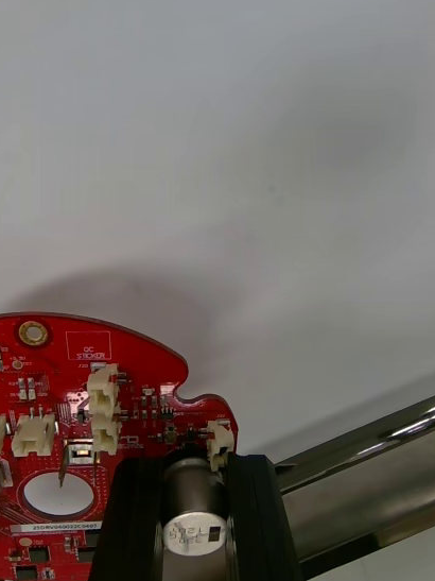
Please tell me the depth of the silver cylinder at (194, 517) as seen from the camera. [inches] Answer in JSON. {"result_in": 3.5}
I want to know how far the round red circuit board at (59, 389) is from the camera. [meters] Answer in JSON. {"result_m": 0.098}
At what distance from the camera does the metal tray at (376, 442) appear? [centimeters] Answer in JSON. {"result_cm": 15.9}
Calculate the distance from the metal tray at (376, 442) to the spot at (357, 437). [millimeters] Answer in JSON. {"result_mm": 7}
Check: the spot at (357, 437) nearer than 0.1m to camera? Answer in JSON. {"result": false}
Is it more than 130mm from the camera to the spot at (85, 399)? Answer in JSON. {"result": false}
